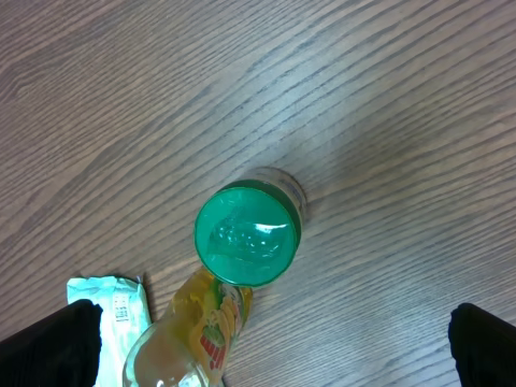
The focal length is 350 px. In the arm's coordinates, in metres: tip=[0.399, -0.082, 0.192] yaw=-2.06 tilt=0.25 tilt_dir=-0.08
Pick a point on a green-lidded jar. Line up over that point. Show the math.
Green-lidded jar: at (249, 219)
Going straight down, the gripper lands at: (309, 186)
Gap right in the picture ≈ -0.033 m
Gap up in the picture ≈ -0.006 m
Picture right, in the arm's axes = (cos(yaw), sin(yaw)) = (cos(-2.06), sin(-2.06)) = (-0.470, -0.883)
Picture up, in the arm's axes = (-sin(yaw), cos(yaw)) = (0.883, -0.470)
Move = gap right × picture right + gap up × picture up = -0.033 × (-0.470, -0.883) + (-0.006) × (0.883, -0.470) = (0.010, 0.032) m
New position = tip + move = (0.399, -0.082) + (0.010, 0.032) = (0.409, -0.050) m
Length of the move = √(0.010² + 0.032²) = 0.034 m
Already lined up (within 0.02 m)? 0.034 ≥ 0.02, so no
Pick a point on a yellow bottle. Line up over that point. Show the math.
Yellow bottle: at (177, 355)
Going straight down, the gripper lands at: (309, 186)
Gap right in the picture ≈ -0.074 m
Gap up in the picture ≈ -0.087 m
Picture right, in the arm's axes = (cos(yaw), sin(yaw)) = (cos(-2.06), sin(-2.06)) = (-0.470, -0.883)
Picture up, in the arm's axes = (-sin(yaw), cos(yaw)) = (0.883, -0.470)
Move = gap right × picture right + gap up × picture up = -0.074 × (-0.470, -0.883) + (-0.087) × (0.883, -0.470) = (-0.042, 0.106) m
New position = tip + move = (0.399, -0.082) + (-0.042, 0.106) = (0.357, 0.024) m
Length of the move = √((-0.042)² + 0.106²) = 0.114 m
Already lined up (within 0.02 m)? 0.114 ≥ 0.02, so no
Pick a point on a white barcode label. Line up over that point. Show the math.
White barcode label: at (120, 300)
Going straight down, the gripper lands at: (309, 186)
Gap right in the picture ≈ -0.163 m
Gap up in the picture ≈ -0.104 m
Picture right, in the arm's axes = (cos(yaw), sin(yaw)) = (cos(-2.06), sin(-2.06)) = (-0.470, -0.883)
Picture up, in the arm's axes = (-sin(yaw), cos(yaw)) = (0.883, -0.470)
Move = gap right × picture right + gap up × picture up = -0.163 × (-0.470, -0.883) + (-0.104) × (0.883, -0.470) = (-0.015, 0.193) m
New position = tip + move = (0.399, -0.082) + (-0.015, 0.193) = (0.384, 0.111) m
Length of the move = √((-0.015)² + 0.193²) = 0.194 m
Already lined up (within 0.02 m)? 0.194 ≥ 0.02, so no
